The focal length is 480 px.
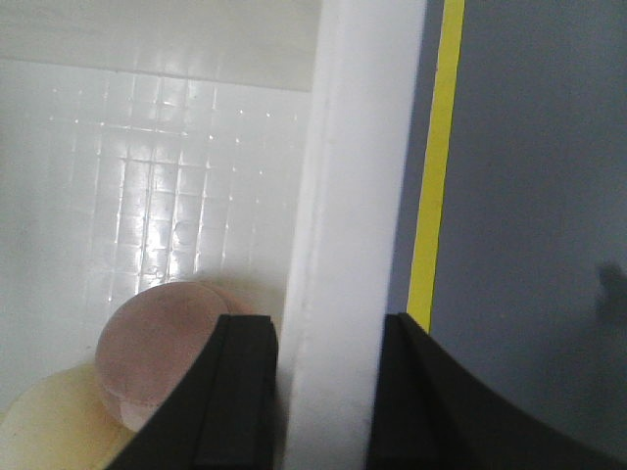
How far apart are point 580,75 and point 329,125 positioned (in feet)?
4.085

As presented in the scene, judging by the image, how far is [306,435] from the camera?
87 mm

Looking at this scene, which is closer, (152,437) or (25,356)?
(152,437)

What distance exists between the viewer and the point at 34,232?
1.137ft

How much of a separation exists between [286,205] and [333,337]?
0.802ft

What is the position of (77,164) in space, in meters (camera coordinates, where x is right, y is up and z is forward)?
(-0.157, 0.037, 0.327)

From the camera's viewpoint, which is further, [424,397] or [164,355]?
[164,355]

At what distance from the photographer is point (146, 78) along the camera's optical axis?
0.305 m

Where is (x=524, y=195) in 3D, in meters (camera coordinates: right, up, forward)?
(0.498, 0.056, 1.148)

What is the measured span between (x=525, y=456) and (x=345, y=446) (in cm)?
3.2

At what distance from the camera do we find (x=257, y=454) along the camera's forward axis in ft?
0.237

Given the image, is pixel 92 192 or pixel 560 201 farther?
pixel 560 201

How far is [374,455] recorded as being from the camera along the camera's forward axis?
7.5 cm

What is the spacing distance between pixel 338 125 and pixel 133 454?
0.208 feet

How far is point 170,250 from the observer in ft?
1.040

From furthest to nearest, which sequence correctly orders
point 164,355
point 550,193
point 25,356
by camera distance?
1. point 550,193
2. point 25,356
3. point 164,355

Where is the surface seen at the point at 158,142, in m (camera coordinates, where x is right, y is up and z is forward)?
(-0.100, 0.050, 0.315)

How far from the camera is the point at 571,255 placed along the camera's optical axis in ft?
3.704

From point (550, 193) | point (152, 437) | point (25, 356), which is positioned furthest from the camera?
point (550, 193)

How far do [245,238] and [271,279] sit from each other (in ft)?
0.115

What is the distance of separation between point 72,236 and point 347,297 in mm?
301

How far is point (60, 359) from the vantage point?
34.9 centimetres

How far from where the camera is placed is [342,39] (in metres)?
0.091
